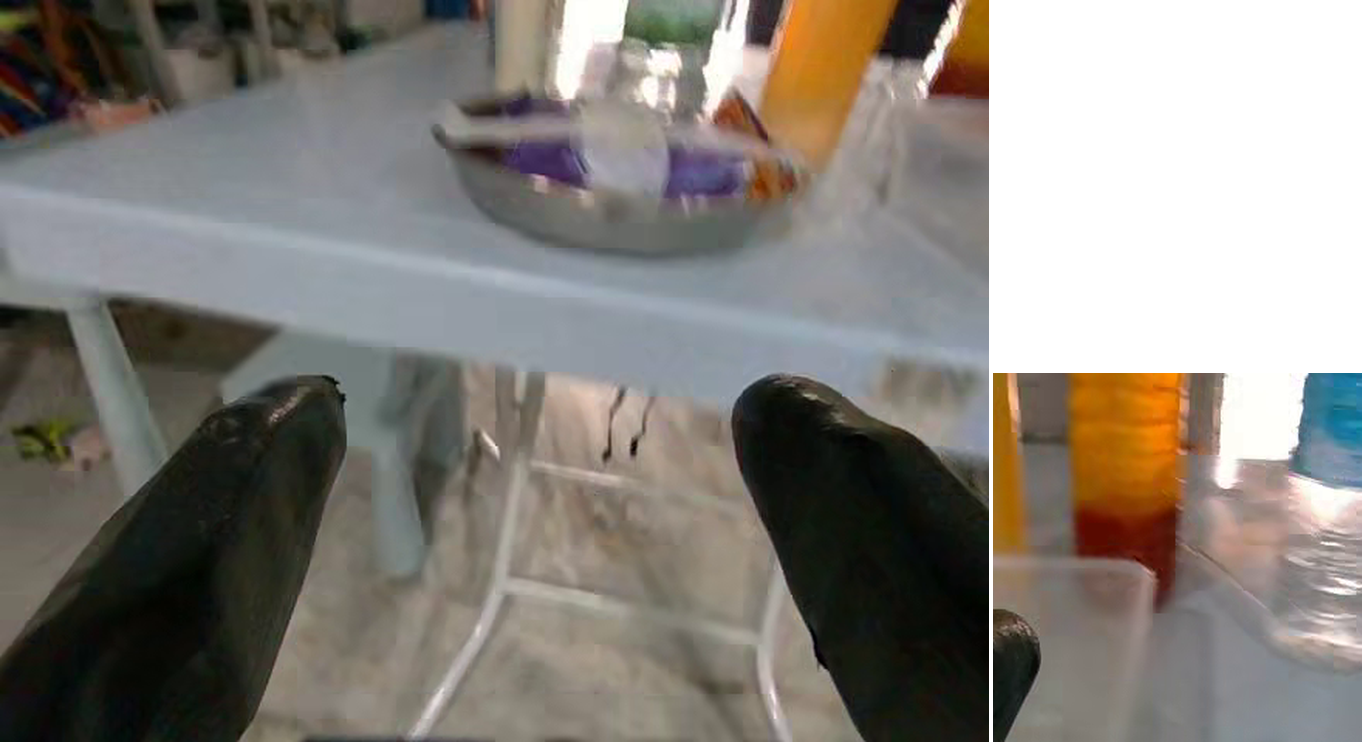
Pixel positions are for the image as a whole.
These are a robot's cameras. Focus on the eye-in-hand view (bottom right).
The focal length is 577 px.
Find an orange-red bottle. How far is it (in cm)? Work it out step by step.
Position in the image: (1125, 430)
Edge pixels: (1070, 435), (1185, 442)
Size in pixels = √((1185 - 1070)² + (442 - 435)²) = 115 px
Actual size ≈ 6.0 cm
Distance = focal length · actual size / size in pixels = 577 · 6.0 / 115 = 30.1 cm
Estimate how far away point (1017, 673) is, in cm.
9.4
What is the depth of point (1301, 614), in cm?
31.3
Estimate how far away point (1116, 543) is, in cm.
32.0
